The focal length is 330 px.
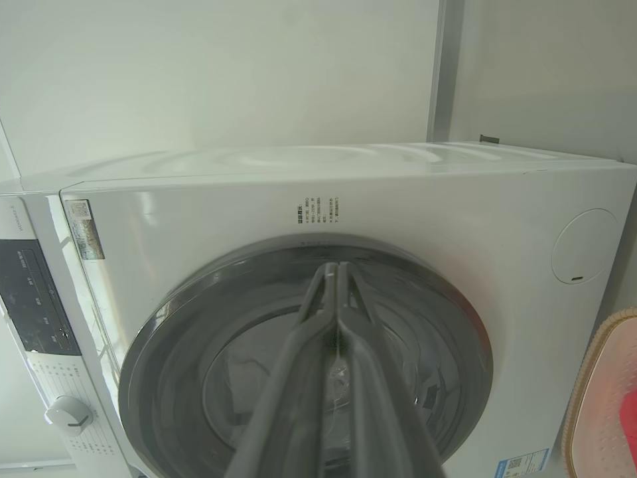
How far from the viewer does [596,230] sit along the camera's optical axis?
0.410 m

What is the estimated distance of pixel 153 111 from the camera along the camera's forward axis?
0.889 m

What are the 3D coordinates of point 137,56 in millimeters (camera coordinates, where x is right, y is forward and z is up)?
(-432, 850, 437)

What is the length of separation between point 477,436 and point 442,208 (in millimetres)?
411

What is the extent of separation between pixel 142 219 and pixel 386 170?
0.288 meters

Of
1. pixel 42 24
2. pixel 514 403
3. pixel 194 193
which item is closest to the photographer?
pixel 194 193

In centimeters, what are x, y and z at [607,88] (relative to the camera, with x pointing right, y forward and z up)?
(43.5, 45.6, 23.0)

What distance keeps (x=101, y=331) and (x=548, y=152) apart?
76.2cm

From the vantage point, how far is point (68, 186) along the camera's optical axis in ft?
1.324

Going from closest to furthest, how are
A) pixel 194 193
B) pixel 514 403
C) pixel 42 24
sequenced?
pixel 194 193, pixel 514 403, pixel 42 24

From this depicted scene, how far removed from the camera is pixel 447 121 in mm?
947

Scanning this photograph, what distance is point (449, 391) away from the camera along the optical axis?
0.436 metres

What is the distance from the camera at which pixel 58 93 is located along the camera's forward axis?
864 millimetres

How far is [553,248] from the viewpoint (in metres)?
0.414

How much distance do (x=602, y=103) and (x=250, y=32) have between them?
765mm

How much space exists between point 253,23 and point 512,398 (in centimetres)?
98.0

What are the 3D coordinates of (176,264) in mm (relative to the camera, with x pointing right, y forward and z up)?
(-164, 396, -31)

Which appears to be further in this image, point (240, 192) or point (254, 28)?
point (254, 28)

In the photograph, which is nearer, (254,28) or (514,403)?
(514,403)

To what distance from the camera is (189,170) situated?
1.469 feet

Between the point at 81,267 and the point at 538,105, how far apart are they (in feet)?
2.635

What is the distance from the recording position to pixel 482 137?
0.807 metres

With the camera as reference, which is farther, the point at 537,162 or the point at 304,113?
the point at 304,113
